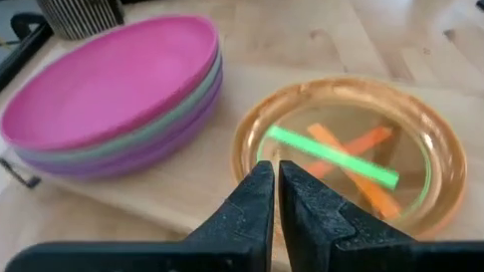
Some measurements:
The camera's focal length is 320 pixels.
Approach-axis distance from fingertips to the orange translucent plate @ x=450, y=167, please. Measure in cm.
Depth-wise, along the approach, the orange translucent plate @ x=450, y=167 lies in front of the fingers by 8.4 centimetres.
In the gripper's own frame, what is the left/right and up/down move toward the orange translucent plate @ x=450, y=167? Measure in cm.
The sideways and vertical offset from the gripper's axis to the orange translucent plate @ x=450, y=167 is 11.8 centimetres to the right and 4.0 centimetres down.
